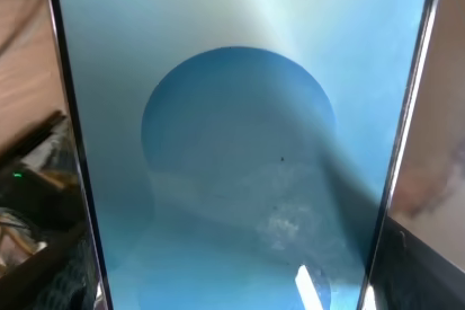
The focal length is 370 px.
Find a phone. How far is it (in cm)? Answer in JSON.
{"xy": [244, 11], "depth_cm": 6.8}
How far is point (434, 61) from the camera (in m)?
0.83
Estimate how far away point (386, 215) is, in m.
0.08
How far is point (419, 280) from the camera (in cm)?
6.6
